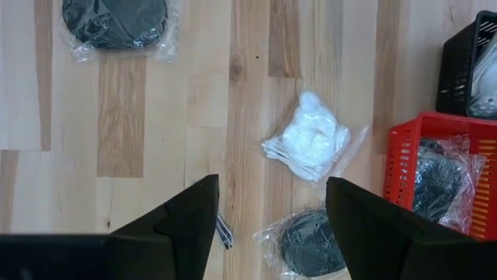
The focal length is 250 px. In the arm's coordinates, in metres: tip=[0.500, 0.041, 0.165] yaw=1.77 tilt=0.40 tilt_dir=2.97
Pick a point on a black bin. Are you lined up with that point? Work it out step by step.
Black bin: pixel (464, 46)
Where the gripper would land: (236, 159)
Error right in the picture: about 0.248 m
Error up in the picture: about 0.124 m
Picture right, in the arm's axes = (cos(yaw), sin(yaw)) = (cos(1.77), sin(1.77)) = (-0.198, 0.980)
Picture up, in the arm's axes = (-sin(yaw), cos(yaw)) = (-0.980, -0.198)
Move = error right * picture right + error up * picture up = 0.248 * (-0.198, 0.980) + 0.124 * (-0.980, -0.198) = (-0.171, 0.218) m
Goal = tip + move = (0.500, 0.041) + (-0.171, 0.218) = (0.329, 0.259) m
Length of the move = sqrt((-0.171)^2 + 0.218^2) = 0.277 m
Lined up (within 0.02 m)? 0.277 >= 0.02, so no
